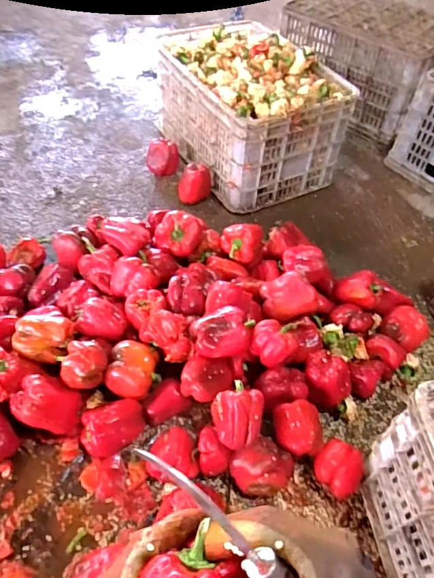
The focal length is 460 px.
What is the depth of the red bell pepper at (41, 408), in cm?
75.4
